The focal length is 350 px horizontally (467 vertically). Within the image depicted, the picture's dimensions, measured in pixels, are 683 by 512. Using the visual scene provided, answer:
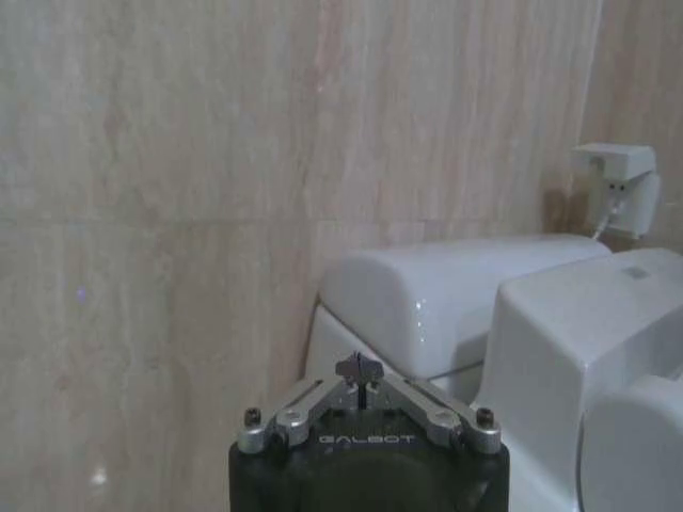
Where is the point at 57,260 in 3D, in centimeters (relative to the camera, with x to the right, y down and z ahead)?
(-22.9, 0.0, 27.2)

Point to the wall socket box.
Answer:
[619,181]

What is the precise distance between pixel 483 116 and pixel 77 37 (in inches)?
20.59

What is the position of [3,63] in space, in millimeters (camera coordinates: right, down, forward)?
(-237, -102, 240)

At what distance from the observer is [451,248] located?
1.270ft

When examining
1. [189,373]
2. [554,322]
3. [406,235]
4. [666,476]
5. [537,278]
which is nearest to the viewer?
[666,476]

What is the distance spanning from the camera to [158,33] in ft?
0.943

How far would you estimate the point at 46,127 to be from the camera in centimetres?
25.6

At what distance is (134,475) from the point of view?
1.063 ft

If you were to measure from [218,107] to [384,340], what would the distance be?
0.730 feet

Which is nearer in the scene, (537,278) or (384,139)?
(537,278)

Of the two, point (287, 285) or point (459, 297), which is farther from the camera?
point (287, 285)

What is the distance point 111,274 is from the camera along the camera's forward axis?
11.56 inches

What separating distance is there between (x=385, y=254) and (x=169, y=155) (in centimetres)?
20.6

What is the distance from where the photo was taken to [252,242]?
0.363m

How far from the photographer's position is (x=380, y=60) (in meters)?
0.422

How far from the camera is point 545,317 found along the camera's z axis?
225 mm

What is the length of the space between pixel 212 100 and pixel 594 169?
0.657 meters
